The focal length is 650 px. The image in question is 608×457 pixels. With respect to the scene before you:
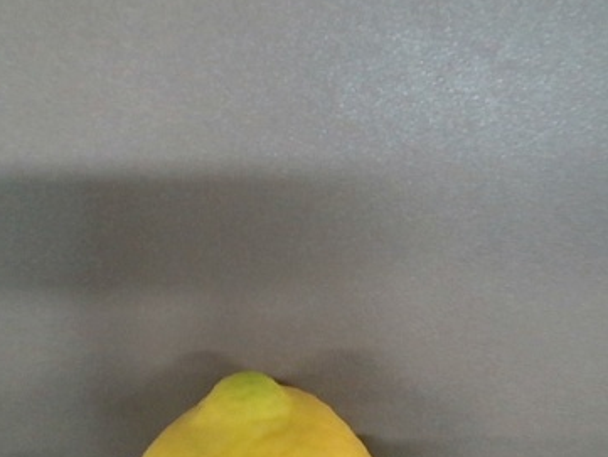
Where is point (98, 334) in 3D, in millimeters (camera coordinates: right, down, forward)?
(-52, 27, 163)

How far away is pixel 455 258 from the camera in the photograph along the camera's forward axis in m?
0.16

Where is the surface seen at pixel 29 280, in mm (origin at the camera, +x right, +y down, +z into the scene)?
(-68, 13, 161)

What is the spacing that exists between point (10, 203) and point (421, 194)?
100mm

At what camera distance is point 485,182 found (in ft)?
0.52

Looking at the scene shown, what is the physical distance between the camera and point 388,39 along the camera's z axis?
154mm

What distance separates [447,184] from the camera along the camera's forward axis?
158mm

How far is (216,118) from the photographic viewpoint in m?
0.16

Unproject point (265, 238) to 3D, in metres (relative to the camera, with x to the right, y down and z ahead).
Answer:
(-0.009, 0.003, 0.160)

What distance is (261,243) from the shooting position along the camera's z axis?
16.0 cm

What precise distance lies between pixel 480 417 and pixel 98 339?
99 millimetres

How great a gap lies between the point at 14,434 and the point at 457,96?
14.0 cm

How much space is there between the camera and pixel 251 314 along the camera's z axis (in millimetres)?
162

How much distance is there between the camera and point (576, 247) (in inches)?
6.30

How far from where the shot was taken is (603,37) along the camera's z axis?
0.15 meters

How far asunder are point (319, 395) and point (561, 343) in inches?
2.47

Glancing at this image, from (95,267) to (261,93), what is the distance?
5.9cm
